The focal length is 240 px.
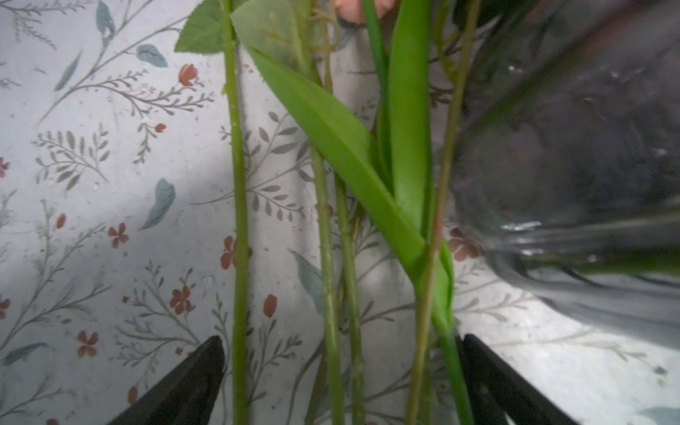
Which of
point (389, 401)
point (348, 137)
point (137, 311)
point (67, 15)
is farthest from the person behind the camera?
point (67, 15)

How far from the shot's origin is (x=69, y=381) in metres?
0.124

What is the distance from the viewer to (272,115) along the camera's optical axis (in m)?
0.119

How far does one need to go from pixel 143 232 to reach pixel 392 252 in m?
0.127

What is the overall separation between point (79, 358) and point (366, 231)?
0.162 m

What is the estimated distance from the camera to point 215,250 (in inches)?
4.64

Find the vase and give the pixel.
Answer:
[570,165]

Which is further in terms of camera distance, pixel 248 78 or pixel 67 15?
pixel 67 15

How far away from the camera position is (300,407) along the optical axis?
10.6 cm

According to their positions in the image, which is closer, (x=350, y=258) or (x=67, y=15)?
(x=350, y=258)

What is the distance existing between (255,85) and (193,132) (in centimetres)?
4.0

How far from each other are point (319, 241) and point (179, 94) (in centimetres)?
10.7

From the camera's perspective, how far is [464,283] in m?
0.100

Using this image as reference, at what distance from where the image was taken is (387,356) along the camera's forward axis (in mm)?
103

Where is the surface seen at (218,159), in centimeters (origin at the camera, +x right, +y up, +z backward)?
(-6.2, 2.5, -12.1)

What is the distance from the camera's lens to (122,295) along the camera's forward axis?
0.123 meters

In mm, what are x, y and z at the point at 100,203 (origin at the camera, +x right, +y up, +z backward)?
(-130, 5, -130)

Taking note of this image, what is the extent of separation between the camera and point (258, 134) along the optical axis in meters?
0.119
